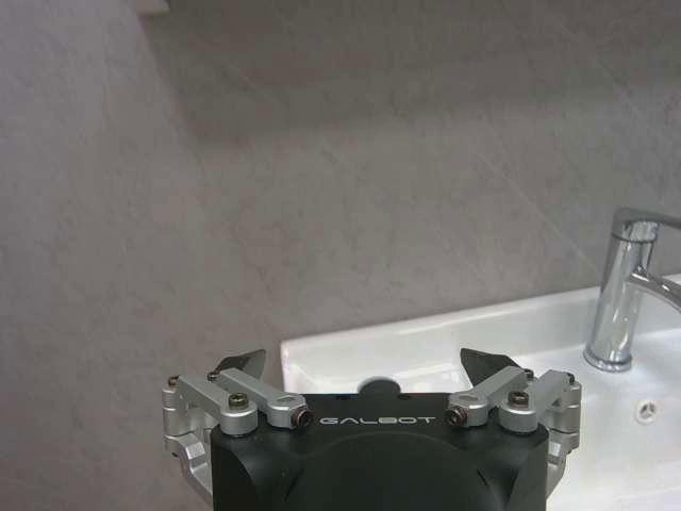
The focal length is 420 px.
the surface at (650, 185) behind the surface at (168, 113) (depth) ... 9.9 centimetres
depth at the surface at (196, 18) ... 39.9 centimetres
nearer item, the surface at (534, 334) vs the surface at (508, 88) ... the surface at (508, 88)
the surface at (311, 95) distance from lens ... 43.4 centimetres
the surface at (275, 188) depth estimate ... 46.0 centimetres
